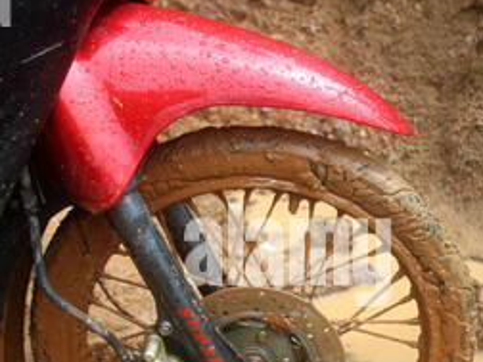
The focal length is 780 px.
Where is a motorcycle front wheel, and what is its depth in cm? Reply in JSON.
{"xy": [276, 303], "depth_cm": 91.4}
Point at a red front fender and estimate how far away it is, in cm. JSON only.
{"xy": [179, 85], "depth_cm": 80.2}
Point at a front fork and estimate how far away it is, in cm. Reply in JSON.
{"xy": [179, 295], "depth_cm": 84.9}
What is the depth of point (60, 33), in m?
0.74
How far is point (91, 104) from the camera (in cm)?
78.5
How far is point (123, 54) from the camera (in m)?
0.80
